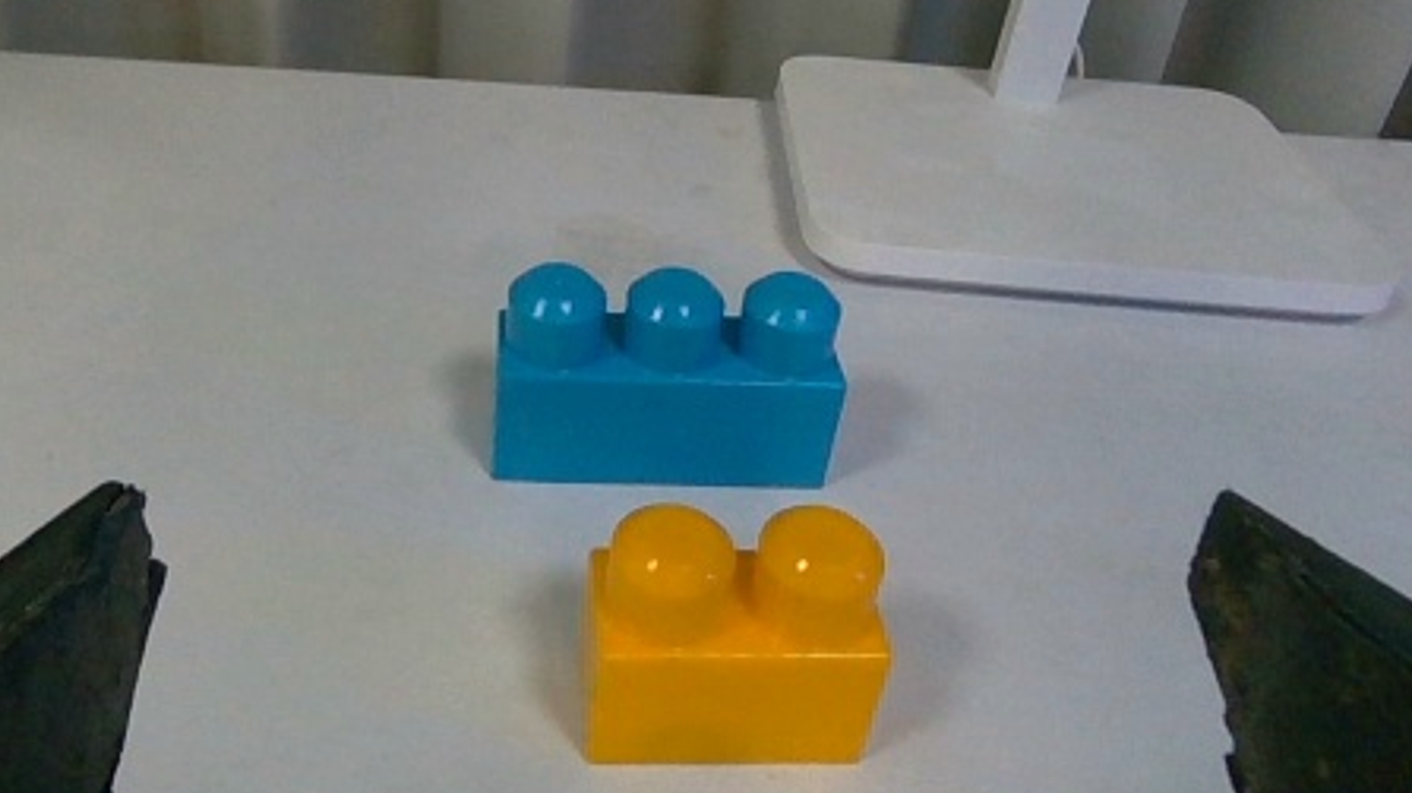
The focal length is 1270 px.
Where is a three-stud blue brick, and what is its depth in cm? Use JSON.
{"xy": [668, 380], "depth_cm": 34.1}
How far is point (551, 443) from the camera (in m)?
0.352
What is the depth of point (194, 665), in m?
0.301
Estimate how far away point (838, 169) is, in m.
0.494
